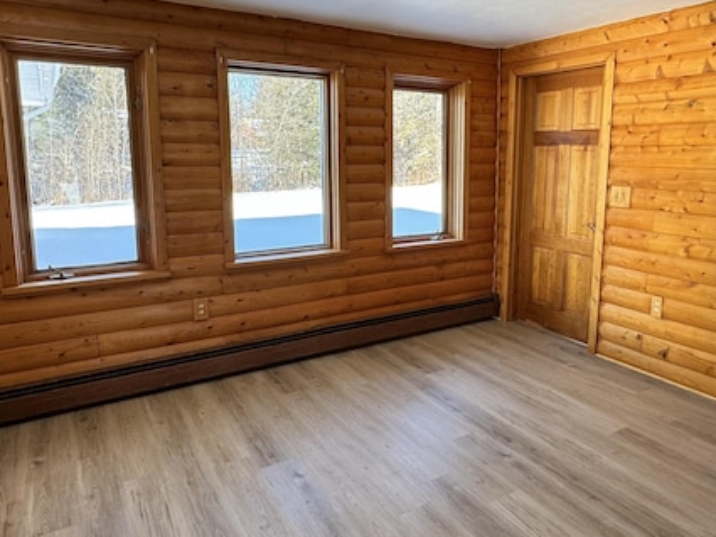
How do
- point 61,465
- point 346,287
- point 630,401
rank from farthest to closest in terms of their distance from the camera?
point 346,287, point 630,401, point 61,465

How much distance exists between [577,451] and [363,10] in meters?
2.83

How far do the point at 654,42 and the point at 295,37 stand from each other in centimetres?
238

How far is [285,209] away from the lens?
12.3 feet

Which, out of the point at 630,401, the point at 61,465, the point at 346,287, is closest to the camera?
the point at 61,465

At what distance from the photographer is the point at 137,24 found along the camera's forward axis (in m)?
2.92

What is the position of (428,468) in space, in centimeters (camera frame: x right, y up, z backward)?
(34, -94, -253)

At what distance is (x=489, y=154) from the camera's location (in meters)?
4.49

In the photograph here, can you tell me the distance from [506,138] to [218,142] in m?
2.51

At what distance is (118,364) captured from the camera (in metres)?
3.21

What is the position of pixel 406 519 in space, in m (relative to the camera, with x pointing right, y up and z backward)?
(0.20, -1.02, -2.20)

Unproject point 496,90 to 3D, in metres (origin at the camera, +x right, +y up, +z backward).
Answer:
(1.22, 1.59, -4.42)

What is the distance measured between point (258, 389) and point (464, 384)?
1.33 metres

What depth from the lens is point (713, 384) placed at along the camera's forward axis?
3191 millimetres

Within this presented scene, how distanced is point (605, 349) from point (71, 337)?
3.57m

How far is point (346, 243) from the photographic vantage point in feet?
12.8

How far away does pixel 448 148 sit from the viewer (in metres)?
4.43

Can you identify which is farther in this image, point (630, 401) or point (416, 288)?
point (416, 288)

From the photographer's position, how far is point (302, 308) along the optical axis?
12.5 ft

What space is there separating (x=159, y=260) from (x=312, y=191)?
1202 mm

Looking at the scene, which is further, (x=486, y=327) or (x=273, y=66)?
(x=486, y=327)

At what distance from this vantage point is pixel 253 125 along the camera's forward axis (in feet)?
11.4
